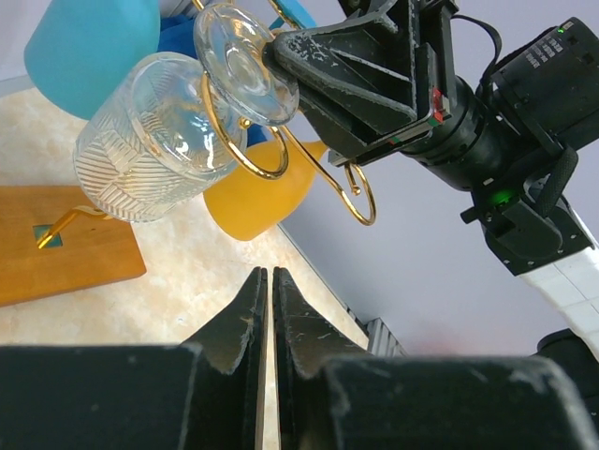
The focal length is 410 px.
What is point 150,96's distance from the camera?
0.210 metres

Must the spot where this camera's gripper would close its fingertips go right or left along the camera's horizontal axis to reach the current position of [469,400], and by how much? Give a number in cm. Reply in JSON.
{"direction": "right", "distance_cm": 2.4}

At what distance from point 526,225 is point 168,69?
0.260m

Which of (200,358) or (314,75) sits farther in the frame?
(314,75)

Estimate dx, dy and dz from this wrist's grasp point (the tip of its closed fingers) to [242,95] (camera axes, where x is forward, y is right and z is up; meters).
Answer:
(0.019, -0.013, 0.073)

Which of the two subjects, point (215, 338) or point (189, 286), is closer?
point (215, 338)

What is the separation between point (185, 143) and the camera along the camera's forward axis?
0.707ft

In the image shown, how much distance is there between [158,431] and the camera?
0.094 ft

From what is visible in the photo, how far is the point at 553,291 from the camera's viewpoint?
1.125ft

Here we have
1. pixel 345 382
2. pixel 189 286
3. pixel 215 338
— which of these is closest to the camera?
pixel 345 382

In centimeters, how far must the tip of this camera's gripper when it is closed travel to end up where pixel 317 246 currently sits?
74.5

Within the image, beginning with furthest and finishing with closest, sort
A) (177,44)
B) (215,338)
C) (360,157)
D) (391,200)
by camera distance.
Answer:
(391,200) > (177,44) > (360,157) > (215,338)

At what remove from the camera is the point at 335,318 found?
0.808 metres

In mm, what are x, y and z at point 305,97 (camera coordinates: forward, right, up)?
(200, 3, 63)

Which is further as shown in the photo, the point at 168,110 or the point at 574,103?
the point at 574,103

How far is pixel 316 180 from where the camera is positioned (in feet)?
2.675

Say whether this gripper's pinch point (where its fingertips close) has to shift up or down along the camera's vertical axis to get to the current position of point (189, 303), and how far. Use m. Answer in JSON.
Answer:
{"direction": "down", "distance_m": 0.087}

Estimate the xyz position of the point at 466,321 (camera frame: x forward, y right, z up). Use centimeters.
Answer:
(87.1, 34.8, -20.1)

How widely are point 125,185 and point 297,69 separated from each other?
118 mm

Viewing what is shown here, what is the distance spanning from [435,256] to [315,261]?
24.5cm

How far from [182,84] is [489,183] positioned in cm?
22.4

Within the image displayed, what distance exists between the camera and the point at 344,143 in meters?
0.234

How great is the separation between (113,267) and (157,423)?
0.473 metres

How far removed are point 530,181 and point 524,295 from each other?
60.2cm

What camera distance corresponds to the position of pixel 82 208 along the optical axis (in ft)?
1.380

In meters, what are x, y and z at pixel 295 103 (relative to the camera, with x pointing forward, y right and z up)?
(0.188, -0.002, 0.056)

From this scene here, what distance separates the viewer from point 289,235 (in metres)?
0.806
